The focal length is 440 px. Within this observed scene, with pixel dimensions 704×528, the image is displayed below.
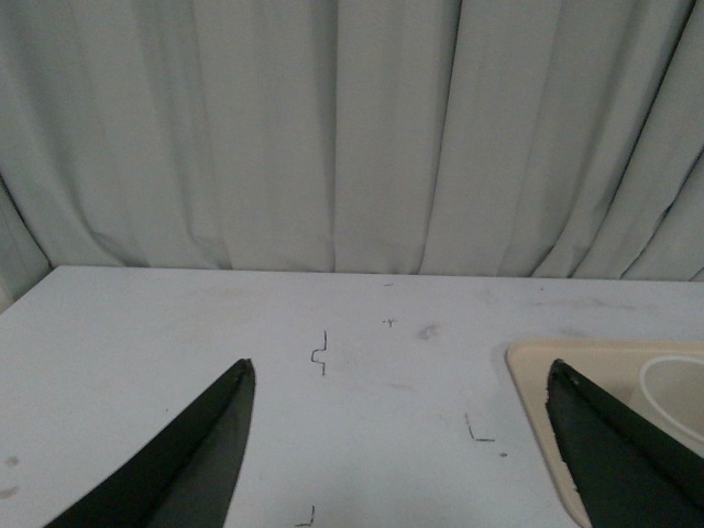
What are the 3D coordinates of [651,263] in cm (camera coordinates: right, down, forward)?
(40.7, -0.9, 59.1)

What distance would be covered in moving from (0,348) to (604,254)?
74.5 centimetres

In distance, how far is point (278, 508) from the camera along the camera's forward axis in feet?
1.092

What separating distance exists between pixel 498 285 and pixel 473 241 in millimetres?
78

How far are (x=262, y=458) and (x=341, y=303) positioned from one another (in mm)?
233

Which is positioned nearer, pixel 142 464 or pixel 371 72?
pixel 142 464

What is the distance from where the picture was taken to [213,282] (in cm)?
59.8

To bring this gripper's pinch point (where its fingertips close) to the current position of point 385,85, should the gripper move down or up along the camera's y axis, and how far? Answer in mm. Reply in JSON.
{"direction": "up", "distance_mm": 214}

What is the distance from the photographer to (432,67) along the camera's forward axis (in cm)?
44.5

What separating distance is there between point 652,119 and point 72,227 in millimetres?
711

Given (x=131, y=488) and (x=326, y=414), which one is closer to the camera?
(x=131, y=488)

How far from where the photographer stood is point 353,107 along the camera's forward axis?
0.468 metres

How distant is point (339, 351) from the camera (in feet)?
1.591

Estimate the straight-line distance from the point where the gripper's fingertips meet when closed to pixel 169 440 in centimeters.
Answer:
4.9

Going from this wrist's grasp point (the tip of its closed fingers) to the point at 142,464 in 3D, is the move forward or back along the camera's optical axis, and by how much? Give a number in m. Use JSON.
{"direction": "back", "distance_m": 0.035}

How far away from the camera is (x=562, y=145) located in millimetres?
503

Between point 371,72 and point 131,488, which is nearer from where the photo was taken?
point 131,488

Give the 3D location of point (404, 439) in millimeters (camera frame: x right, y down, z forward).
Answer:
(46, 150, 388)

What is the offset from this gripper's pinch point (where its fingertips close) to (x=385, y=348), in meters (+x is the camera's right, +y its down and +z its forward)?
(0.028, 0.065, 0.388)

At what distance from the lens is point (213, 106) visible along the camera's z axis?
1.547 feet

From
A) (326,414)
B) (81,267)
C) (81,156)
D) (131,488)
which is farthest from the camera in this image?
(81,267)

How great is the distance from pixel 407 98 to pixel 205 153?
0.791ft

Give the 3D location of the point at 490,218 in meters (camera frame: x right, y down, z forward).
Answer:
(0.173, -0.065, 0.549)

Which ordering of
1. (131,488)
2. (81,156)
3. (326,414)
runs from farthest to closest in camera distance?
(81,156), (326,414), (131,488)

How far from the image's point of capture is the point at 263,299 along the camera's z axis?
1.849ft

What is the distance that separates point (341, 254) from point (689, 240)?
0.453 metres

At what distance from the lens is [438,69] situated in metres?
0.450
